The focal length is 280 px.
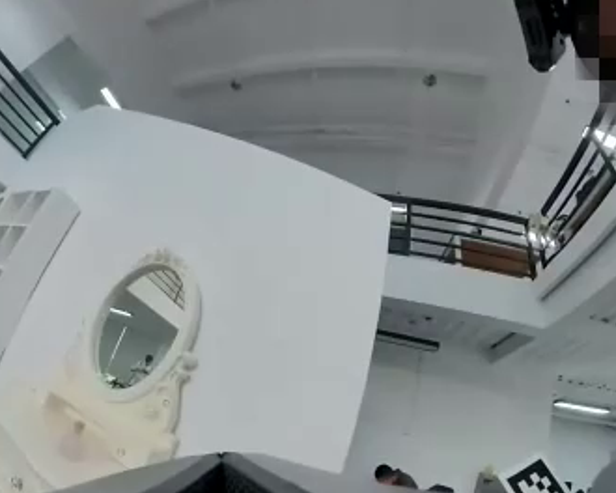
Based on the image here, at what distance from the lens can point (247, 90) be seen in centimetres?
473.6

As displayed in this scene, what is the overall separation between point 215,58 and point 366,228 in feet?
15.331

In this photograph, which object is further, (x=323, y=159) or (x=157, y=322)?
(x=323, y=159)

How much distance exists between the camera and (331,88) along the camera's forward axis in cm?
460.7

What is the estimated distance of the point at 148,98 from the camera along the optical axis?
473.0 centimetres

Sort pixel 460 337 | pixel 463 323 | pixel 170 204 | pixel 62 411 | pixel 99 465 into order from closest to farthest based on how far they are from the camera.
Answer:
1. pixel 99 465
2. pixel 62 411
3. pixel 170 204
4. pixel 463 323
5. pixel 460 337

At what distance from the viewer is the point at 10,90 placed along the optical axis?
2165mm

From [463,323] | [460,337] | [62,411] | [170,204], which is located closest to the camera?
[62,411]

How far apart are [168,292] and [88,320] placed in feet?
1.365

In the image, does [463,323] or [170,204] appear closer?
[170,204]

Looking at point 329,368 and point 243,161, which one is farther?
point 243,161

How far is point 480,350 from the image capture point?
142.51 inches

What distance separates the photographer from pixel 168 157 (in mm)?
1729

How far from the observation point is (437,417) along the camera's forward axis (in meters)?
3.142

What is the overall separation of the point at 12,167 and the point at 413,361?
18.884ft

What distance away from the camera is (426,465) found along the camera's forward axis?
2802 millimetres

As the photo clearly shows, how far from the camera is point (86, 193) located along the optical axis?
5.513ft

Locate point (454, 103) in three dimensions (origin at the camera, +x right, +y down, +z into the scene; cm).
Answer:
(234.8, -225.9, 436.2)

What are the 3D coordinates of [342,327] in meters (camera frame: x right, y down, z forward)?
(0.127, 0.278, 0.975)

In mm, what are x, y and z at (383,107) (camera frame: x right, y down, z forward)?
(1301, -2296, 4731)

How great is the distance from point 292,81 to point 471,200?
4038mm

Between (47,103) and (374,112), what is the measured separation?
505.8cm

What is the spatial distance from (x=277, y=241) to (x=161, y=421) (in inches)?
33.21
